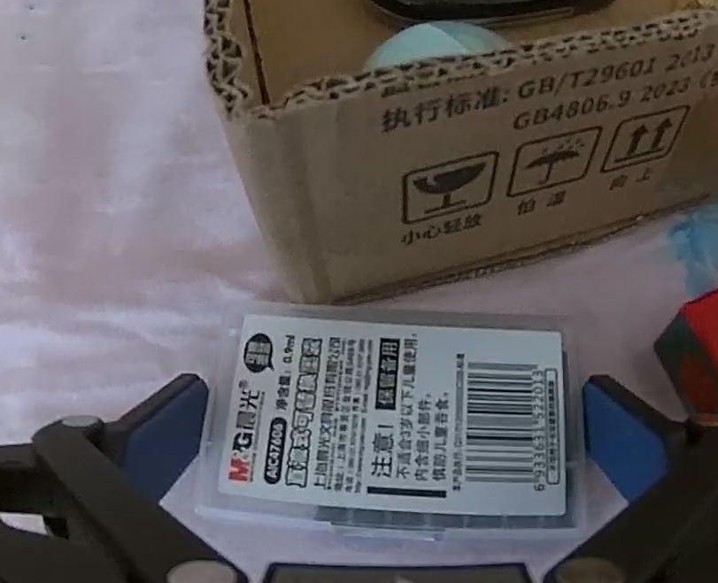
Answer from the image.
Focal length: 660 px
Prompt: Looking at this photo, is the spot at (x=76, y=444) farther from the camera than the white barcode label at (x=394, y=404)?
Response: no

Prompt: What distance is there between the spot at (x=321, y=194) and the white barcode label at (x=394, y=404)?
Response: 51 millimetres

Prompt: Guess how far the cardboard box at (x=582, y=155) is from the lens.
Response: 135 millimetres

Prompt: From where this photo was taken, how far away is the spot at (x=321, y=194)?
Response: 123 millimetres

